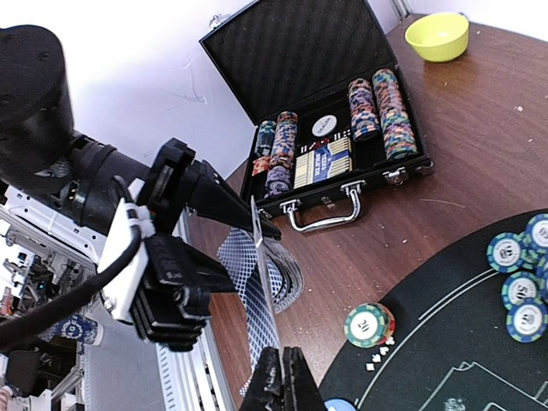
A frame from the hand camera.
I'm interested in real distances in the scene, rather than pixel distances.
Query: What's the length of the vector from point x=137, y=63 to point x=249, y=202?
Result: 0.344 meters
Query: What's the length of the vector from point x=426, y=151 to point x=217, y=317?
Result: 0.365 meters
Query: What's the length of the vector from point x=360, y=116 to point x=425, y=223?
Result: 0.174 meters
Query: What's the camera's distance to point x=360, y=116?
Result: 0.379 meters
